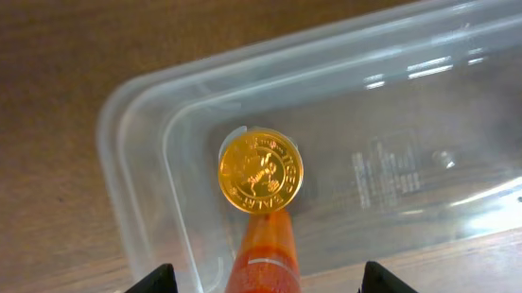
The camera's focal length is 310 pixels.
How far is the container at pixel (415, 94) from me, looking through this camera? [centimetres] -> Approximately 19.3 centimetres
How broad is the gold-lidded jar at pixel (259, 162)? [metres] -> Approximately 0.038 metres
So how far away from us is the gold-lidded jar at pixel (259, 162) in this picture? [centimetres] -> Approximately 13.7 centimetres
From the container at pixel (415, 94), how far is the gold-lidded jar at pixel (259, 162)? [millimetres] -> Approximately 119 millimetres
